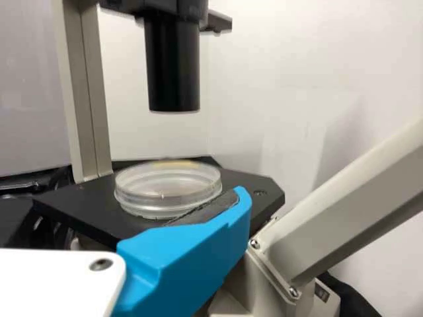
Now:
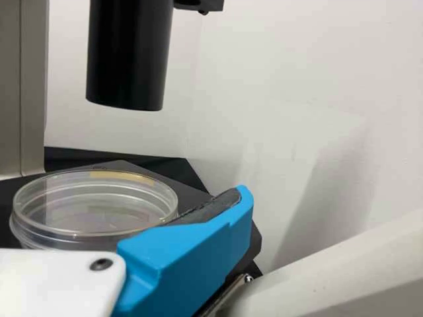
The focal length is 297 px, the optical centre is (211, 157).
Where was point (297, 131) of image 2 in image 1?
[306, 112]
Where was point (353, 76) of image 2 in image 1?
[344, 58]
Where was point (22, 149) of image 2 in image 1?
[96, 155]
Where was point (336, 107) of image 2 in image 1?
[334, 87]
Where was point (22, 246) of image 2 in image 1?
[125, 206]
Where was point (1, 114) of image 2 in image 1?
[81, 131]
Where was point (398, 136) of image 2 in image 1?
[388, 102]
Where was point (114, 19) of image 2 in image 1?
[163, 56]
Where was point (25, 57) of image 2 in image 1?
[91, 87]
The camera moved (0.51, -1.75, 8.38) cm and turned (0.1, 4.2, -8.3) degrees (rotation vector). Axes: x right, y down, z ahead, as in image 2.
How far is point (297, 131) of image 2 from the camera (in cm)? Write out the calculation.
Match in image 1: (306, 112)
Lens distortion: small
With the camera's turn undone = (306, 112) rotated by (-0.1, -4.2, 8.3) degrees = (288, 126)
Parallax in x = 288 - 297 = -9 px, too small to triangulate
Depth by eye ≈ 49.1 cm
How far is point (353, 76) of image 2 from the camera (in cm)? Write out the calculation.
Match in image 1: (344, 58)
Lens distortion: small
With the camera's turn undone = (344, 58) rotated by (-0.1, -4.2, 8.3) degrees = (331, 80)
Parallax in x = 331 - 353 = -22 px
Pixels from centre = 331 - 211 = 120 px
Depth = (focal length * move right - pixels from centre * move ahead) / parallax = (297 * 0.51 - 120 * 8.38) / (-22) = (151.47 - 1005.6) / (-22) = -854.13 / (-22) = 38.8 cm
